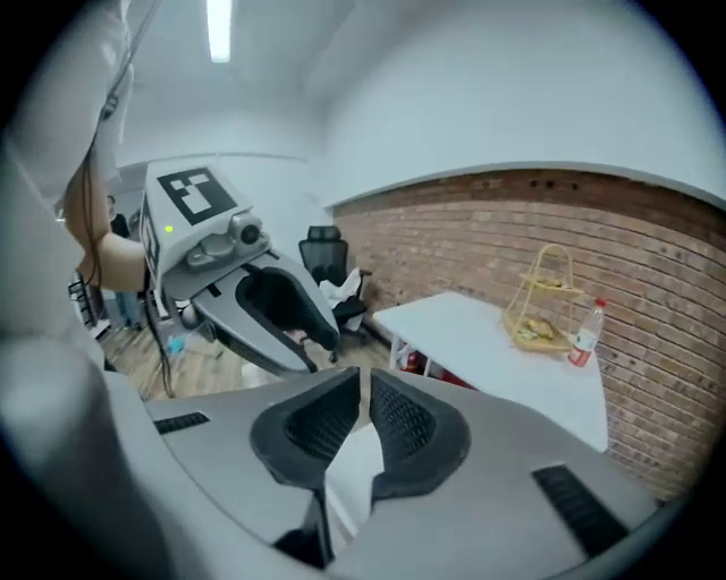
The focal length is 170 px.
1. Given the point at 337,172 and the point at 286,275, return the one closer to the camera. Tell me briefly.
Should be the point at 286,275.
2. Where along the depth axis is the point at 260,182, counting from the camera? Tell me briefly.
Maybe 1.83 m.
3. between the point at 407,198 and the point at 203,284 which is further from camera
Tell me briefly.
Farther: the point at 407,198
